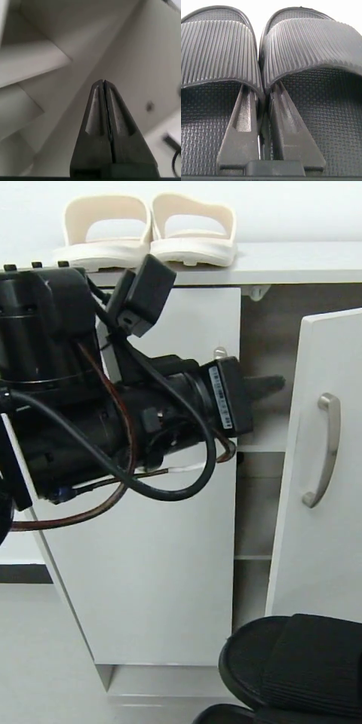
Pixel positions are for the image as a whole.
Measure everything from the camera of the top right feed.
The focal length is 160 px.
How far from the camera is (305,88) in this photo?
0.123m

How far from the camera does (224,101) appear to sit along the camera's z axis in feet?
0.346

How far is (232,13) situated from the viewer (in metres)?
0.135

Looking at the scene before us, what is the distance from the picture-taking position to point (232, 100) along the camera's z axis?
0.107m

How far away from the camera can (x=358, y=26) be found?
15.51 inches

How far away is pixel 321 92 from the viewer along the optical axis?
0.404 feet

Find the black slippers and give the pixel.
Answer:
[216,55]

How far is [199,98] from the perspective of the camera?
4.08 inches
